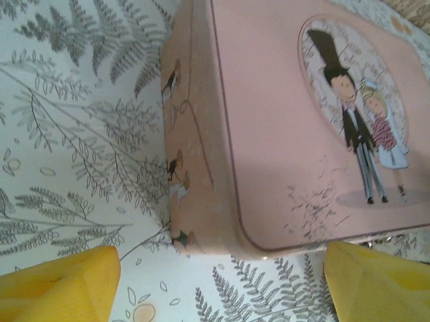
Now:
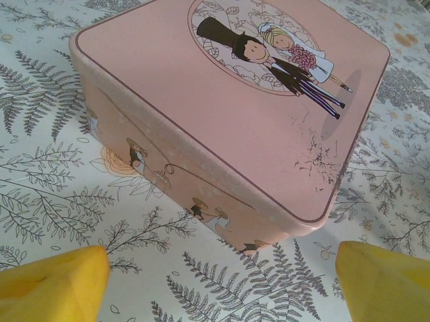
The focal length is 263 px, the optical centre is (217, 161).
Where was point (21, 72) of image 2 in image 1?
[116, 12]
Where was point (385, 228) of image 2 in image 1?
hidden
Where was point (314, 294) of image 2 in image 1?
[329, 319]
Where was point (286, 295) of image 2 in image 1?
[307, 313]
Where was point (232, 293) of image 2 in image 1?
[264, 299]
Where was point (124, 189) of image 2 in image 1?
hidden
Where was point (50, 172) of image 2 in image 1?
[127, 130]
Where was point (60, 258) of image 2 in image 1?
on the gripper
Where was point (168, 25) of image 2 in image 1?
[300, 27]
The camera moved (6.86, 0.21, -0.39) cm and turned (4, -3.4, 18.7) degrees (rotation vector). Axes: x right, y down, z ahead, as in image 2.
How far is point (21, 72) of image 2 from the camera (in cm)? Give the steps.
Match in image 1: (116, 12)
Lens distortion: small
With the camera's turn undone = (116, 12) rotated by (-4, 3.4, -18.7) degrees = (99, 73)
Shift in x = 99 - 21 = 78 px
Pixels from centre = 99 - 217 = -118 px
Depth = (focal length × move right - pixels from centre × move ahead) / shift = (263 × 6.86 - (-118) × (-0.39)) / 78 = (1804.18 - 46.02) / 78 = 1758.16 / 78 = 22.5 cm
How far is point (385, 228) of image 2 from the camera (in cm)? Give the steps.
Match in image 1: hidden, so can't triangulate
Depth ≈ 26.1 cm
